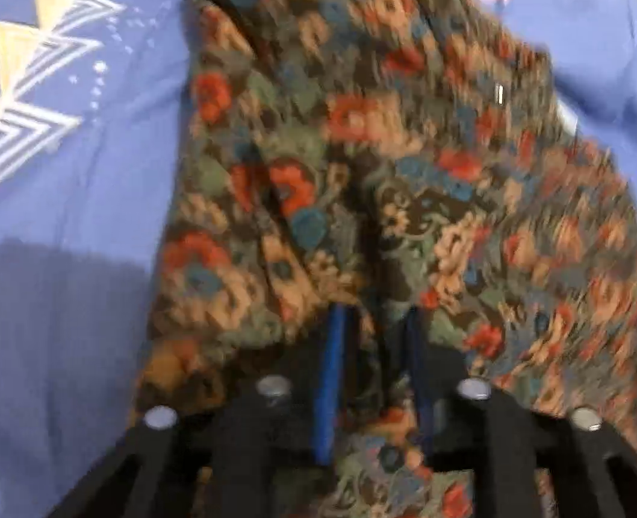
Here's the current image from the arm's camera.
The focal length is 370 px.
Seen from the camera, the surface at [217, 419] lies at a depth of 75 mm.
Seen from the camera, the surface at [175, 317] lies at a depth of 105 mm.
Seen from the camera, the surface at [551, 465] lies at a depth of 61 mm.
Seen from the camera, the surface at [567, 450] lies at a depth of 57 mm.
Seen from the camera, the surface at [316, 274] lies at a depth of 137 mm.
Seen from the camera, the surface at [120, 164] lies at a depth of 135 mm.
